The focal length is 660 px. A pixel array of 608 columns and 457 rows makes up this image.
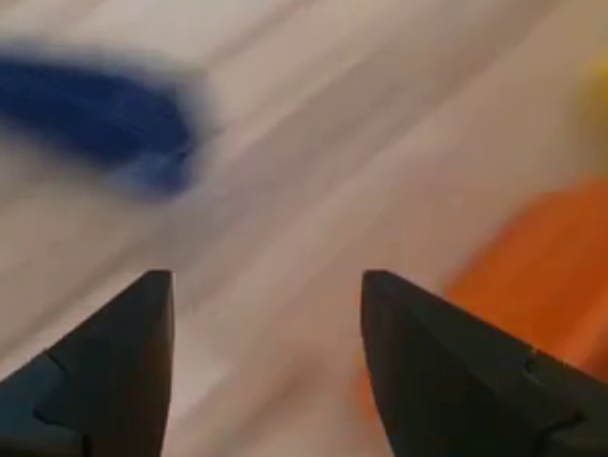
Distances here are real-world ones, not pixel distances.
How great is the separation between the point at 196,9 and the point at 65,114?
4.7cm

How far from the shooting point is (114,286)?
0.551 feet

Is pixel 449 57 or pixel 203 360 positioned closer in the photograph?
pixel 203 360

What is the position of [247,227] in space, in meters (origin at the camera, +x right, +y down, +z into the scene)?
(-0.016, 0.000, 0.184)

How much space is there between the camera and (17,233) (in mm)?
156

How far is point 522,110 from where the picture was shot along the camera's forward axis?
225 millimetres

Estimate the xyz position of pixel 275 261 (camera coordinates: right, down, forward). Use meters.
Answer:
(-0.009, 0.009, 0.188)

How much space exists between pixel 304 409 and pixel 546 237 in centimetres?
8.5

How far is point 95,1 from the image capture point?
0.531ft

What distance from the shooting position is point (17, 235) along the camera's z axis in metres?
0.16

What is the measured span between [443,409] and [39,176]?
11.8cm

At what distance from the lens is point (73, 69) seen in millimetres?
159

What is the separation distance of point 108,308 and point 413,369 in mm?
41

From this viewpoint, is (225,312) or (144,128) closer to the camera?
(144,128)

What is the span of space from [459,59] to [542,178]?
0.165ft

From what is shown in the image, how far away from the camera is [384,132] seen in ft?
0.66

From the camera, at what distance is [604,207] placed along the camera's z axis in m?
0.18

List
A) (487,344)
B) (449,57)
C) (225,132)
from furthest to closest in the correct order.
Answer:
(449,57)
(225,132)
(487,344)

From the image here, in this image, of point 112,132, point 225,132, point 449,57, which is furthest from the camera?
point 449,57

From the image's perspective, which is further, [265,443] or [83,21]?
[265,443]

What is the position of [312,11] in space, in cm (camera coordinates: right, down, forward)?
(0.2, -6.3, 19.0)

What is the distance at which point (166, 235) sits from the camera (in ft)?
0.57
